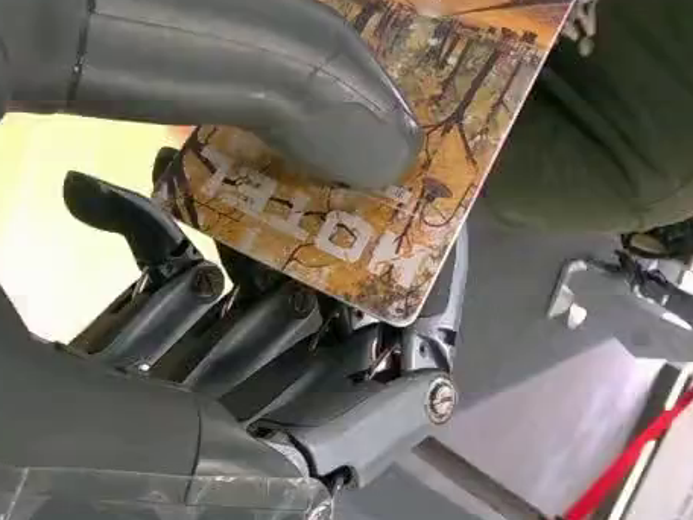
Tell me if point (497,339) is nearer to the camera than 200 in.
yes
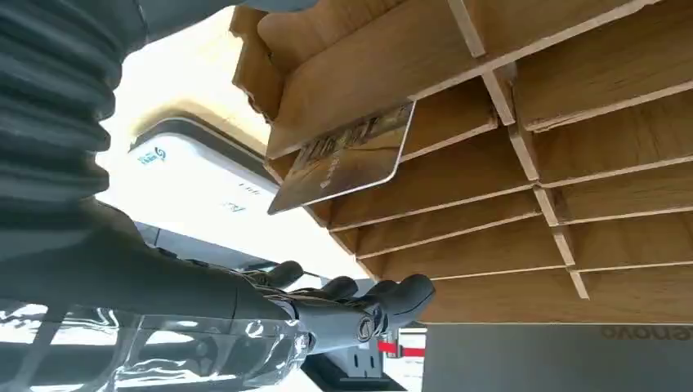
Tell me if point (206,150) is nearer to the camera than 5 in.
no
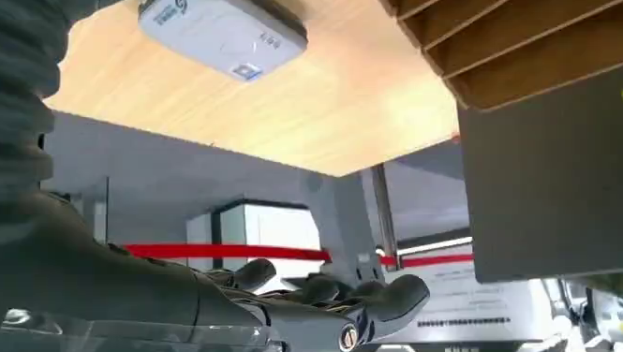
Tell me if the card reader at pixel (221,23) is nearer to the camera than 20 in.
yes
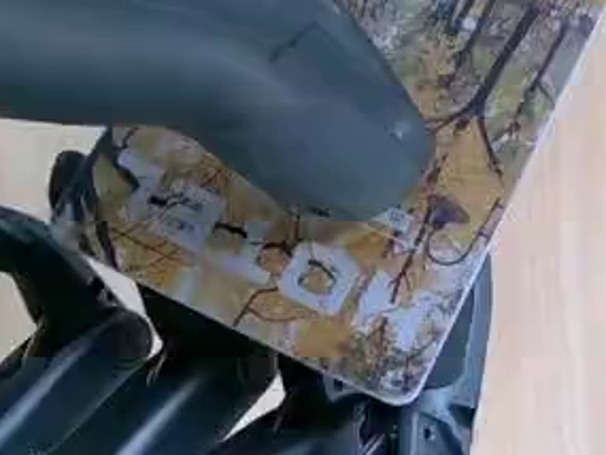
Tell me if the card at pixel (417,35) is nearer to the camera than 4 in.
no
